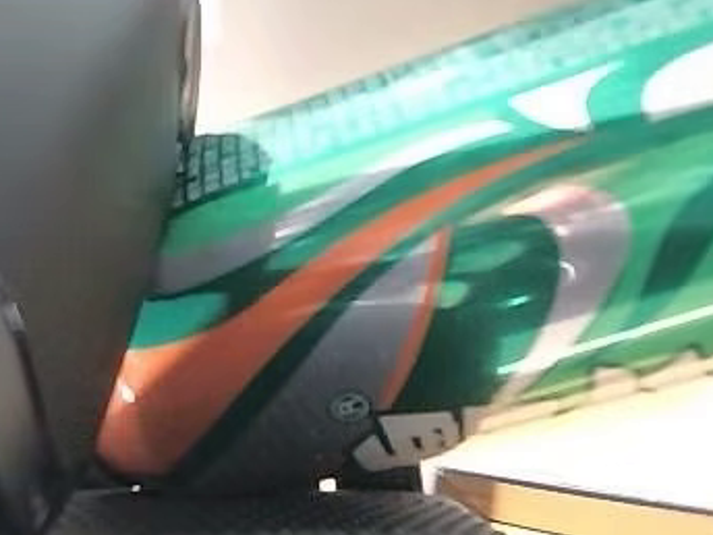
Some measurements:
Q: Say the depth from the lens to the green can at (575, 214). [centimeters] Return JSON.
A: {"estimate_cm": 8.3}
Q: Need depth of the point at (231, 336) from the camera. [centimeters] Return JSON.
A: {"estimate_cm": 7.7}
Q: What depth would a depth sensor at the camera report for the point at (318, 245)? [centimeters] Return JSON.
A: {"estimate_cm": 7.8}
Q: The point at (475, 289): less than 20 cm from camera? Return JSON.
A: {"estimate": true}
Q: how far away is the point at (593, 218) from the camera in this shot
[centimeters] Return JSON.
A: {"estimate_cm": 8.3}
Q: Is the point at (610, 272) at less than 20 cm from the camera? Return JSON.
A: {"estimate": true}
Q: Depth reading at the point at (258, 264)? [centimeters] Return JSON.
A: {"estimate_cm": 7.7}
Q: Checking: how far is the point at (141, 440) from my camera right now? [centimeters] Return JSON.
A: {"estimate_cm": 7.7}
